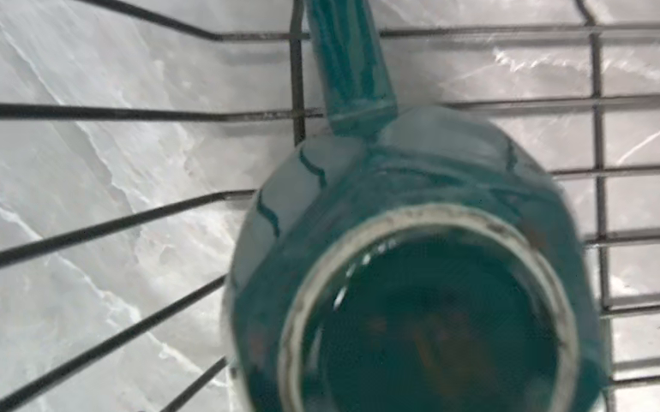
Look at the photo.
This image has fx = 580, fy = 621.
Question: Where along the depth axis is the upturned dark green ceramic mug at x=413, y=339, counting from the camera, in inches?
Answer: 3.6

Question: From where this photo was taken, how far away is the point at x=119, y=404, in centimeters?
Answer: 24.1

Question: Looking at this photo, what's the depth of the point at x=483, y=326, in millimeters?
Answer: 91

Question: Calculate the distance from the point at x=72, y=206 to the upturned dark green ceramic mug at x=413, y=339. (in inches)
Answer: 6.9

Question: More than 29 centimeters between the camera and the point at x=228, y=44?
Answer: no

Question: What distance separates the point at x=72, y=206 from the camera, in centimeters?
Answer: 23.3

